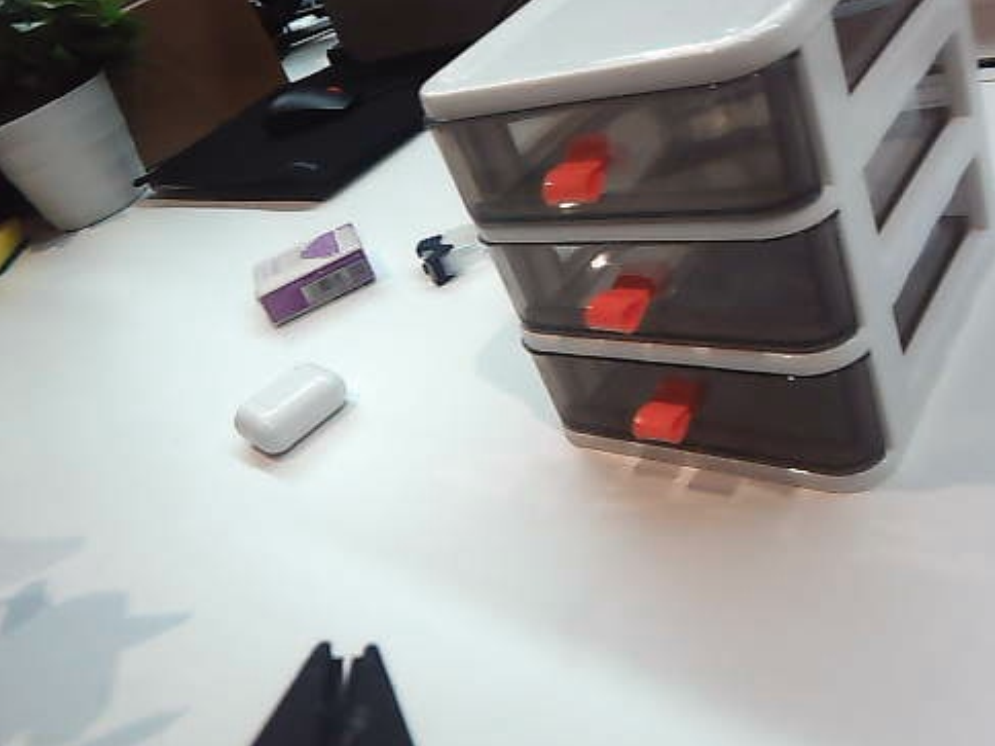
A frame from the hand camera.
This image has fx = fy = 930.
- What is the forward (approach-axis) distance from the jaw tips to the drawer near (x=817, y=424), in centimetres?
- roughly 18.2 centimetres
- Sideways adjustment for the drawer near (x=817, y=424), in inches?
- 5.1 inches to the right
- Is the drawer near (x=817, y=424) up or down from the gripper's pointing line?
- down
